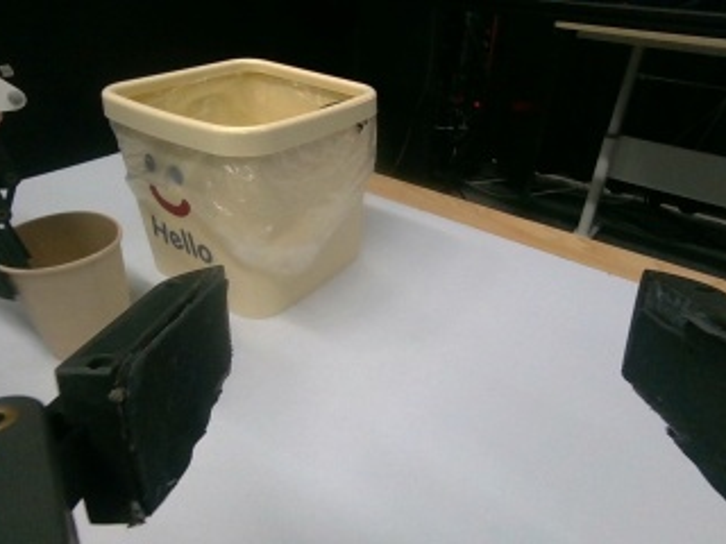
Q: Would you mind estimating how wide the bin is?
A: 18.0 cm
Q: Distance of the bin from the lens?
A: 32.1 cm
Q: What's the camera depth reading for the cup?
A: 28.6 cm
